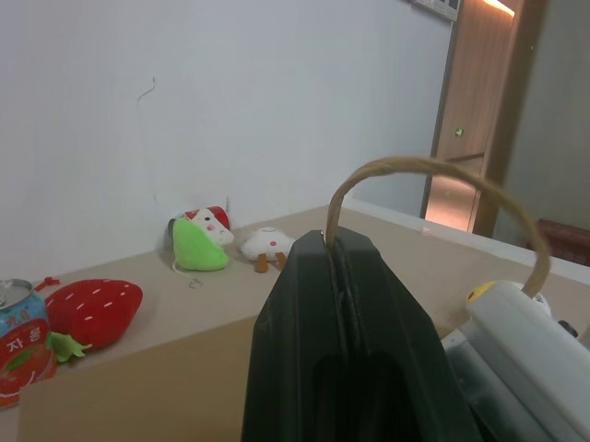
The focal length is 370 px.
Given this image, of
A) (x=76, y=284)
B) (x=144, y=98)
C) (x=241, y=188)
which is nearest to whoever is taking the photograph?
(x=76, y=284)

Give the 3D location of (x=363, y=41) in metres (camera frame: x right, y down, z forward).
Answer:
(0.156, -0.411, 0.826)

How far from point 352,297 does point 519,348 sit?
3.9 centimetres

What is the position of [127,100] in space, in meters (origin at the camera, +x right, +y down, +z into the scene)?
(-0.230, -0.169, 0.503)

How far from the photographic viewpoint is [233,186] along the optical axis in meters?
0.668

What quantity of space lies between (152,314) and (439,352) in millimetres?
414

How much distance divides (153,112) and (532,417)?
1.842ft

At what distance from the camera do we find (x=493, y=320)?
8.0 cm

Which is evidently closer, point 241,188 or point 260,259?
point 260,259

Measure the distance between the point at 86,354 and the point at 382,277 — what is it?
0.371 m

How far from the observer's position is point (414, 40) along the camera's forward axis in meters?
0.958

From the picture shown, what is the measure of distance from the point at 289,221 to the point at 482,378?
68.9 centimetres

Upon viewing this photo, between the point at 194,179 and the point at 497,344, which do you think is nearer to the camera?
the point at 497,344

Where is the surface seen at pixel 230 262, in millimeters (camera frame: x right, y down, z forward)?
(-97, 60, 553)

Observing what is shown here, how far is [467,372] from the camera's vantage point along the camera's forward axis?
83mm

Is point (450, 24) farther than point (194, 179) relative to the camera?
Yes

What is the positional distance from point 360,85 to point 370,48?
8.5cm

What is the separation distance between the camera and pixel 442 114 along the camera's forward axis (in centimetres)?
117.9

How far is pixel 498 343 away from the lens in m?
0.078

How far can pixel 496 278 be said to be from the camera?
569 millimetres

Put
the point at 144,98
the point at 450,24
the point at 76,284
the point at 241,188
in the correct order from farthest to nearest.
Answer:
1. the point at 450,24
2. the point at 241,188
3. the point at 144,98
4. the point at 76,284

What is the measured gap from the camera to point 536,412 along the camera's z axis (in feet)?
0.228

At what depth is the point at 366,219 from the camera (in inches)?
32.32
